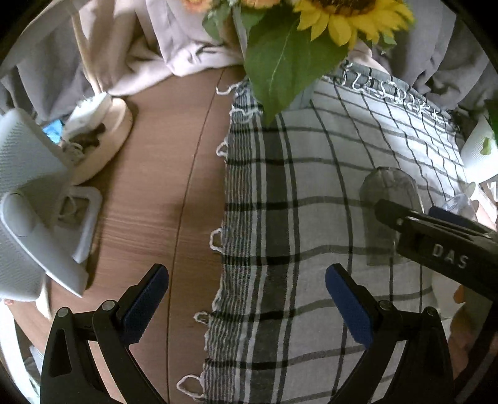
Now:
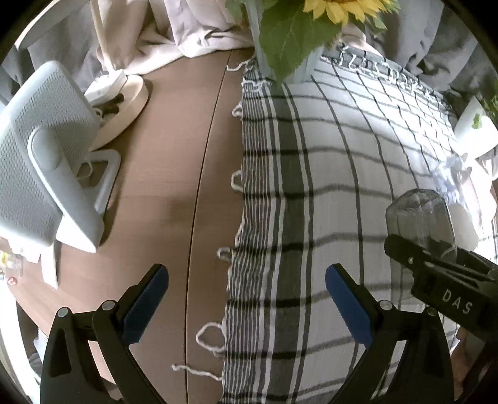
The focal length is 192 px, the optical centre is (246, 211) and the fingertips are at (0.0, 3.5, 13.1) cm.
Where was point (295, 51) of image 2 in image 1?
[287, 83]
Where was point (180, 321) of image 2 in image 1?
[162, 361]
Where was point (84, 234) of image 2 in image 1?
[67, 284]
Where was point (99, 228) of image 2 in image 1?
[82, 277]
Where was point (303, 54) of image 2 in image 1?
[296, 88]
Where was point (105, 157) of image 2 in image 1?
[86, 196]
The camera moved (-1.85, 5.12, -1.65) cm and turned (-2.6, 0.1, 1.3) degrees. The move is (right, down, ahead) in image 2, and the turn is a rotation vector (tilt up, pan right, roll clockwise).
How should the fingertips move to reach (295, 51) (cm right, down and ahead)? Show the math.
Match in image 1: (287, 83)
Lens distortion: too large to triangulate
Depth by eye ≈ 13.6 cm
Right of the camera ≈ 4.8 cm
Down from the camera ≈ -15.8 cm
From the fingertips = (right, down, depth) − fingertips = (4.8, -15.8, 13.6) − (0.0, 3.5, 13.1) = (4.8, -19.3, 0.5) cm
Between the fingers? no
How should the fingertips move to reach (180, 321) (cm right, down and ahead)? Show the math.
Match in image 1: (162, 361)
Lens distortion: too large to triangulate
Depth by eye ≈ 15.5 cm
Right of the camera ≈ -6.4 cm
Down from the camera ≈ 10.7 cm
From the fingertips = (right, down, depth) − fingertips = (-6.4, 10.7, 15.5) − (0.0, 3.5, 13.1) = (-6.4, 7.2, 2.4) cm
Between the fingers? no
